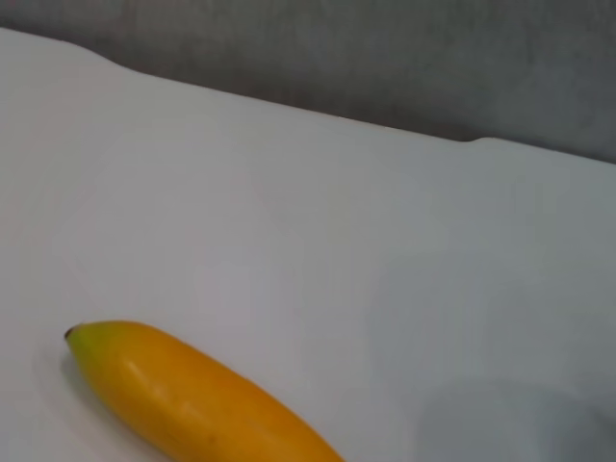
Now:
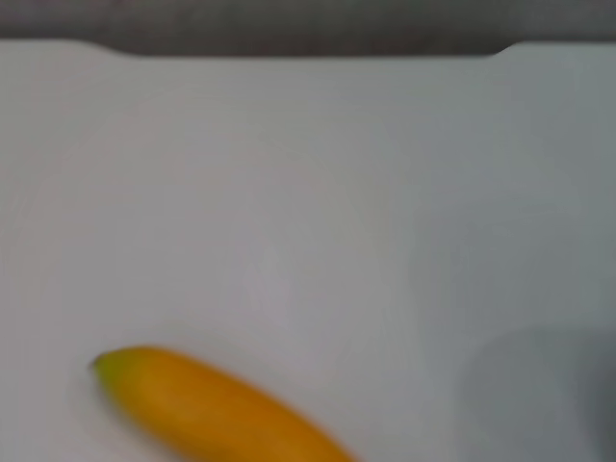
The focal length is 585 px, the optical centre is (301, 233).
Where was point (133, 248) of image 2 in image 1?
[103, 235]
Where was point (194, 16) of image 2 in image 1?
[195, 41]
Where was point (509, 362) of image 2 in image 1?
[477, 408]
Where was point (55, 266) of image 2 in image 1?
[15, 237]
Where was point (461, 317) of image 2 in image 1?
[432, 357]
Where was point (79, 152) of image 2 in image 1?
[58, 137]
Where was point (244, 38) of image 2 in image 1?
[239, 73]
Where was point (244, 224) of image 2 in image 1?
[222, 234]
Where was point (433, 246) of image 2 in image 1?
[407, 288]
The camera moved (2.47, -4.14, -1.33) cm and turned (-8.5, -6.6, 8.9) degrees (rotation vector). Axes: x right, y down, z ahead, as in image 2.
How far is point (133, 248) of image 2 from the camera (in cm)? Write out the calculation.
Match in image 1: (103, 235)
Lens distortion: small
With the camera's turn undone = (103, 235) rotated by (8.5, 6.6, -8.9) degrees = (170, 174)
Parallax in y = 174 - 248 = -74 px
Pixels from centre = 174 - 233 = -59 px
Depth = (focal length * move down - pixels from centre * move ahead) / parallax = (585 * (-4.14) - (-59) * (-1.33)) / (-74) = (-2421.9 - 78.47) / (-74) = -2500.37 / (-74) = 33.8 cm
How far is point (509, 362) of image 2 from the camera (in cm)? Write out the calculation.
Match in image 1: (477, 408)
Lens distortion: small
With the camera's turn undone = (477, 408) rotated by (8.5, 6.6, -8.9) degrees = (566, 288)
Parallax in y = 288 - 362 = -74 px
Pixels from centre = 288 - 233 = 55 px
Depth = (focal length * move down - pixels from centre * move ahead) / parallax = (585 * (-4.14) - 55 * (-1.33)) / (-74) = (-2421.9 - (-73.15)) / (-74) = -2348.75 / (-74) = 31.7 cm
